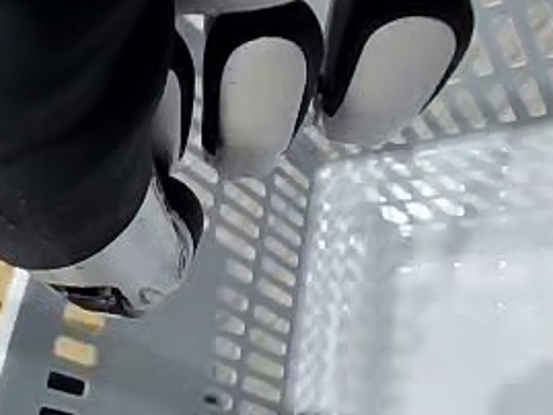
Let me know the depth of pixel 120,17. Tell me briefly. The scene depth at pixel 120,17 is 6.4 cm.
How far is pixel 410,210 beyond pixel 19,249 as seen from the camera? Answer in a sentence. Pixel 410,210 is farther from the camera than pixel 19,249 by 28.8 cm.
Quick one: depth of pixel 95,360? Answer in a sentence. Relative to the camera, pixel 95,360 sits at a depth of 23.8 cm.
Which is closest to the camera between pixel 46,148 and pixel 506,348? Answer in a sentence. Measured from the camera, the closer of pixel 46,148 and pixel 506,348 is pixel 46,148.
